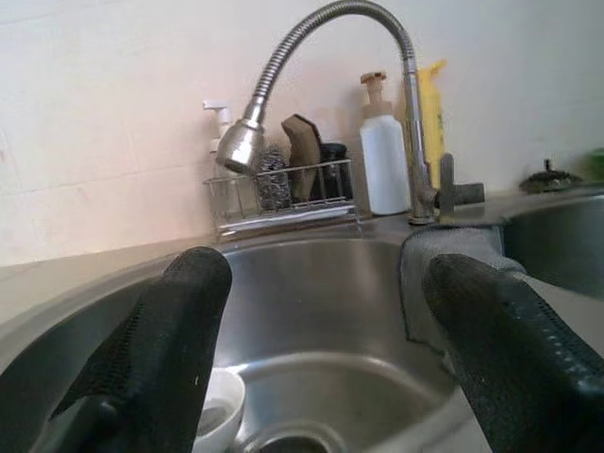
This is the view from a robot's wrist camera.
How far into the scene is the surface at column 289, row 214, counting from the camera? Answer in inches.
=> 20.8 inches.
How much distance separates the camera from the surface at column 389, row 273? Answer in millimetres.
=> 447 millimetres.
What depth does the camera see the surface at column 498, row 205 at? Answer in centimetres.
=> 52.0 centimetres.
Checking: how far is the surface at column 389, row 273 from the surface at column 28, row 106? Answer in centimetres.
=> 57.6 centimetres.
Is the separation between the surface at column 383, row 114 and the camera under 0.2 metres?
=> Nope.
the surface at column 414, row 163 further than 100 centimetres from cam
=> Nope.
